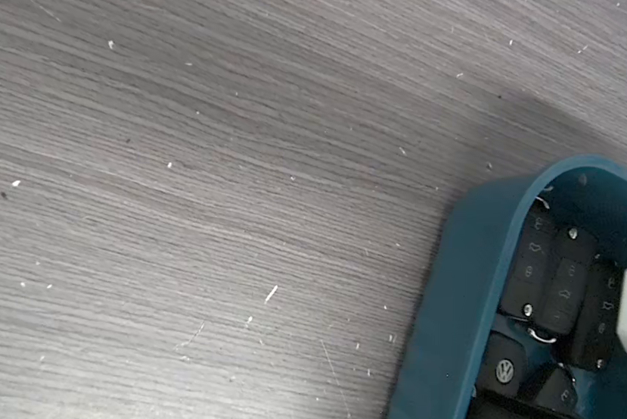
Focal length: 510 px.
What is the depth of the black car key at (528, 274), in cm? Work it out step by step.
Physical size ≈ 6.0 cm
Edges: (515, 317), (548, 212)
Size in pixels = sqrt((548 - 515)^2 + (317 - 212)^2) = 110 px
Distance = focal length * physical size / size in pixels = 510 * 6.0 / 110 = 27.8 cm
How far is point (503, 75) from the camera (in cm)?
30.5
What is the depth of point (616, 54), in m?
0.334
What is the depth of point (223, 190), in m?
0.254
